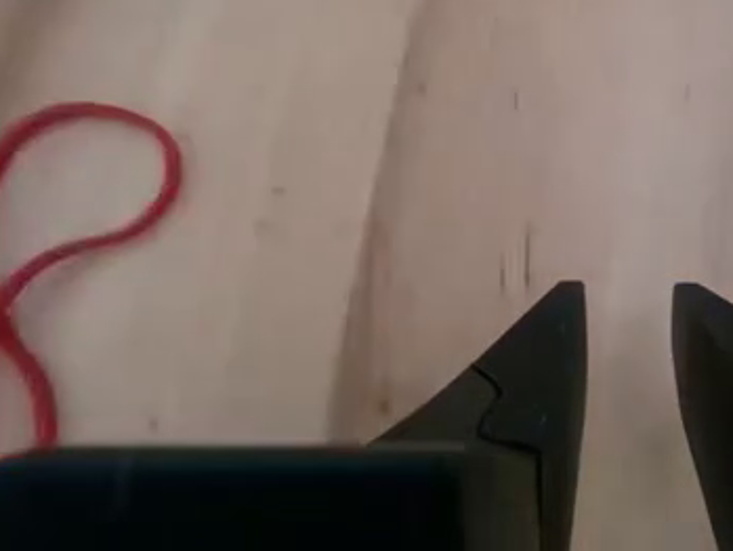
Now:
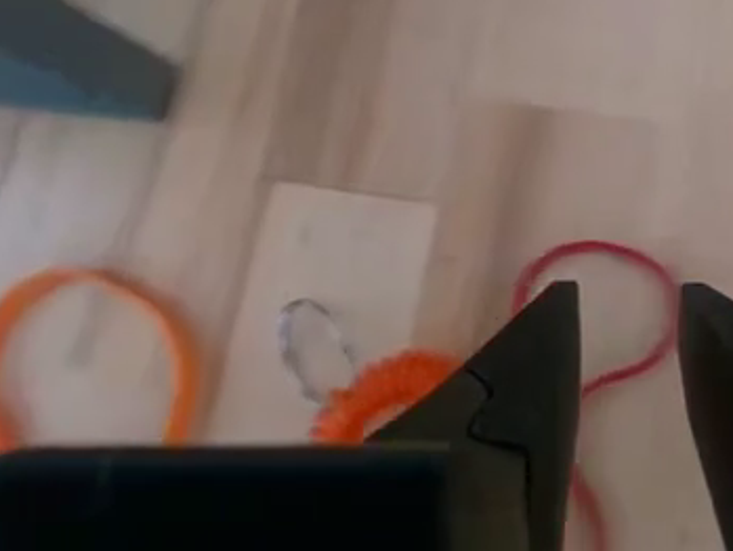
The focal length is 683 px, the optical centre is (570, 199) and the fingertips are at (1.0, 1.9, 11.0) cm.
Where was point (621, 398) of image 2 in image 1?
[96, 268]
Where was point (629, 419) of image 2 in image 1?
[103, 289]
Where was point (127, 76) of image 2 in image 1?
out of view
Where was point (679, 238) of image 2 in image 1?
[191, 108]
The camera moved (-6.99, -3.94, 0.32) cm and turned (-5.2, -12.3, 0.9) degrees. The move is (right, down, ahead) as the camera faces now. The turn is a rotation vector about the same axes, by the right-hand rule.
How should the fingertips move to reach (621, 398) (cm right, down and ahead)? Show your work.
Same point in image 1: (96, 268)
Lens distortion: small
Without the rotation = (96, 268) rotated by (5.2, 12.3, -0.9) degrees = (290, 207)
Parallax in x = 290 - 621 = -331 px
Pixels from centre = 290 - 570 = -280 px
Depth = (focal length · move right - pixels from centre · move ahead) / parallax = (683 · (-6.99) - (-280) · 0.32) / (-331) = (-4774.17 - (-89.6)) / (-331) = -4684.57 / (-331) = 14.2 cm
Right of the camera = (x - centre x) · depth / focal length = (621 - 570) · 14.2 / 683 = 1.1 cm
Down from the camera = (y - centre y) · depth / focal length = (398 - 199) · 14.2 / 683 = 4.1 cm
Offset = (right, down, depth) - fingertips = (1.1, 4.1, 14.2) - (1.0, 1.9, 11.0) = (0.1, 2.2, 3.2) cm
Is that point where the fingertips would close? no
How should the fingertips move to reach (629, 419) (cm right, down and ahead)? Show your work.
Same point in image 1: (103, 289)
Lens distortion: small
Without the rotation = (103, 289) rotated by (5.2, 12.3, -0.9) degrees = (297, 225)
Parallax in x = 297 - 629 = -332 px
Pixels from centre = 297 - 570 = -273 px
Depth = (focal length · move right - pixels from centre · move ahead) / parallax = (683 · (-6.99) - (-273) · 0.32) / (-332) = (-4774.17 - (-87.36)) / (-332) = -4686.81 / (-332) = 14.1 cm
Right of the camera = (x - centre x) · depth / focal length = (629 - 570) · 14.1 / 683 = 1.2 cm
Down from the camera = (y - centre y) · depth / focal length = (419 - 199) · 14.1 / 683 = 4.5 cm
Offset = (right, down, depth) - fingertips = (1.2, 4.5, 14.1) - (1.0, 1.9, 11.0) = (0.2, 2.6, 3.1) cm
Is that point where the fingertips would close? no
